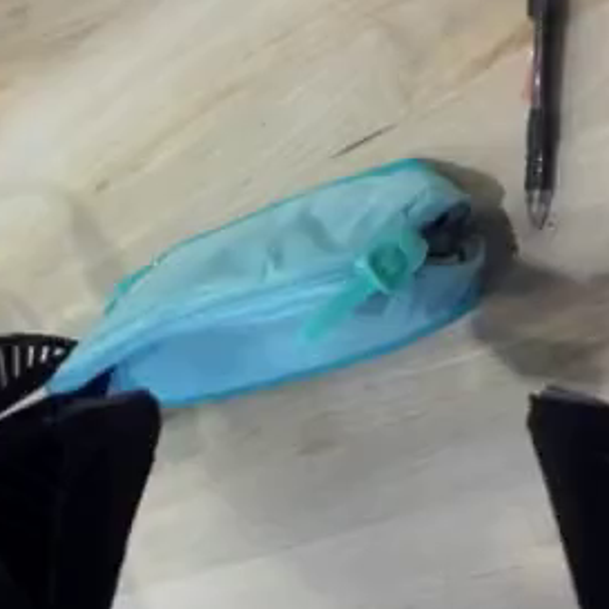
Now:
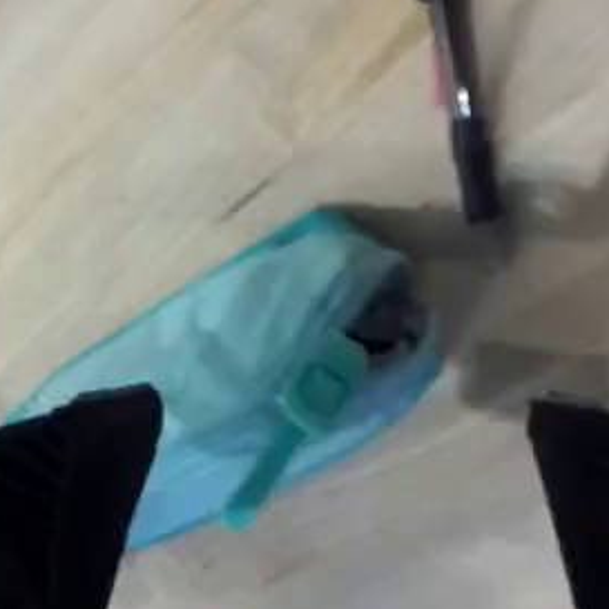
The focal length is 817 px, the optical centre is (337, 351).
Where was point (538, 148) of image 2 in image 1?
[593, 143]
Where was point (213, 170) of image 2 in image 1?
[341, 115]
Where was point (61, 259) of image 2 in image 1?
[203, 163]
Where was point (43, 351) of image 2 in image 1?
[169, 234]
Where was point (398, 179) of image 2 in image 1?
[481, 147]
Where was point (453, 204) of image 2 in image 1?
[519, 173]
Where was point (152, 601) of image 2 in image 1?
[203, 457]
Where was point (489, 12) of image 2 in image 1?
[578, 34]
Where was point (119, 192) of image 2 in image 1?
[263, 119]
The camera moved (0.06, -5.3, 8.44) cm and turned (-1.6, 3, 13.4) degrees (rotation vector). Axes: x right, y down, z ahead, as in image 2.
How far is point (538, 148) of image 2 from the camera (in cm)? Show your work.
In image 1: (593, 143)
Lens distortion: small
Corrected for the turn = (593, 143) rotated by (1.6, -3, -13.4) degrees = (492, 73)
Shift in y = 73 - 148 = -75 px
Pixels from centre = 73 - 351 = -278 px
Depth = (focal length · move down - pixels from centre · move ahead) / shift = (817 · (-5.3) - (-278) · 8.44) / (-75) = (-4330.1 - (-2346.32)) / (-75) = -1983.78 / (-75) = 26.5 cm
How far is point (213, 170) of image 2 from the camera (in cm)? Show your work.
In image 1: (341, 115)
Lens distortion: small
Corrected for the turn = (341, 115) rotated by (1.6, -3, -13.4) degrees = (240, 100)
Shift in y = 100 - 170 = -70 px
Pixels from centre = 100 - 351 = -251 px
Depth = (focal length · move down - pixels from centre · move ahead) / shift = (817 · (-5.3) - (-251) · 8.44) / (-70) = (-4330.1 - (-2118.44)) / (-70) = -2211.66 / (-70) = 31.6 cm
